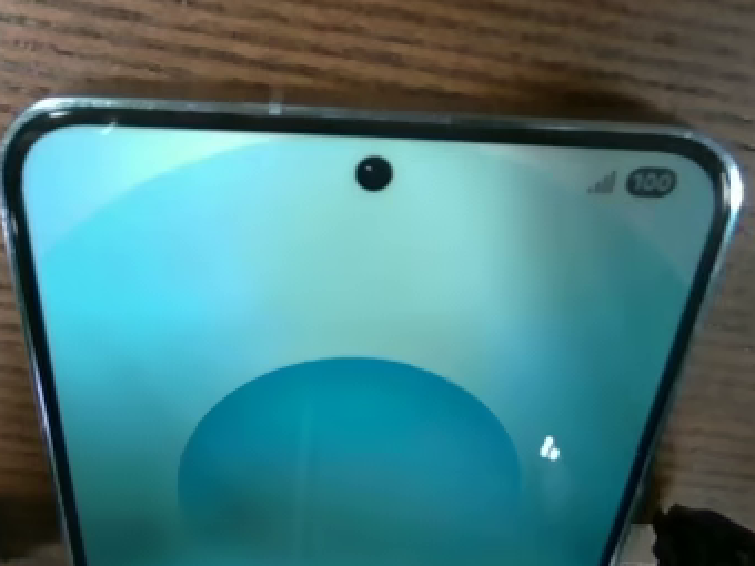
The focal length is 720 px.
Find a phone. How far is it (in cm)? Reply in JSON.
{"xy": [363, 305], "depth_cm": 7.6}
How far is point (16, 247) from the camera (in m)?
0.073
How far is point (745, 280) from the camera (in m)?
0.084
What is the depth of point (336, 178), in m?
0.069
